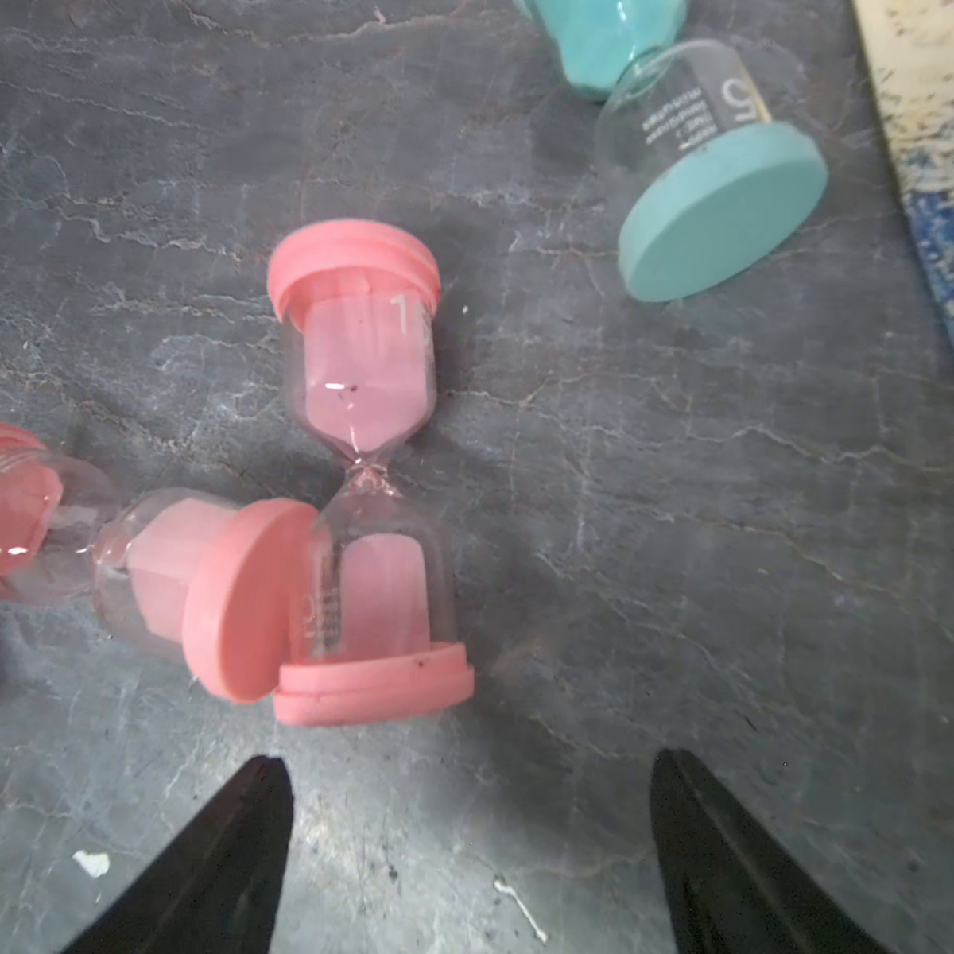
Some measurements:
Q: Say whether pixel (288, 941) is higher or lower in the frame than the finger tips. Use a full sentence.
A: Pixel (288, 941) is lower in the frame.
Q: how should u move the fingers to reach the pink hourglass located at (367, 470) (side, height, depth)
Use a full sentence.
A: The gripper-frame move from the fingertips to the pink hourglass located at (367, 470) is 2.6 cm left, 3.2 cm up and 5.1 cm forward.
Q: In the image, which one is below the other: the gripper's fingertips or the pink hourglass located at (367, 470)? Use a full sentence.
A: In the image, the gripper's fingertips are below the pink hourglass located at (367, 470).
